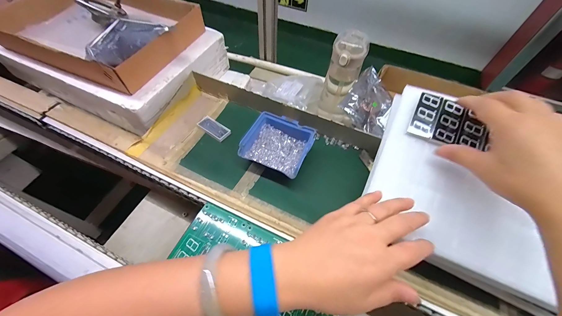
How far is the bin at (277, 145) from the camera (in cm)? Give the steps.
Edges: (248, 130), (306, 156)
Physical span ≈ 10.6 cm
Span in the image = √((306 − 248)² + (156 − 130)²) = 64 px
Focal length ≈ 240 px
Depth = focal length × physical span ÷ span in the image = 240 × 10.6 ÷ 64 = 39.8 cm
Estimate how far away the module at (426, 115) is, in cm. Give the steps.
Edges: (433, 93), (419, 136)
Physical span ≈ 5.9 cm
Span in the image = √((433 − 419)² + (136 − 93)²) = 45 px
Depth = focal length × physical span ÷ span in the image = 240 × 5.9 ÷ 45 = 31.5 cm
